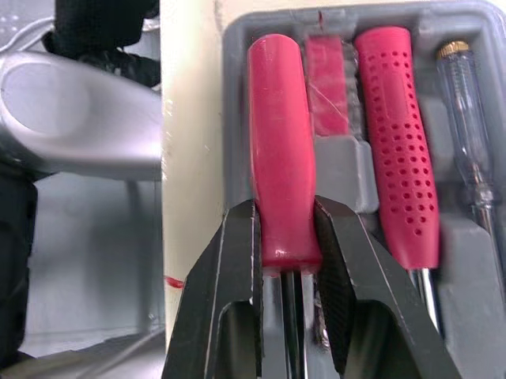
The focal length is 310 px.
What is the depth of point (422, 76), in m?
0.129
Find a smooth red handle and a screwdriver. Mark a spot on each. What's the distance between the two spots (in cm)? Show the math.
Smooth red handle: at (281, 151), depth ≈ 9.1 cm
Screwdriver: at (455, 59), depth ≈ 12.4 cm
Difference across the image ≈ 8.5 cm
Depth difference = 12.4 - 9.1 = 3.3 cm
Total distance = √(difference across the image² + depth difference²) = √(8.5² + 3.3²) = 9.1 cm
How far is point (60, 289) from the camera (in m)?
0.781
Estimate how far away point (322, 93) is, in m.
0.123
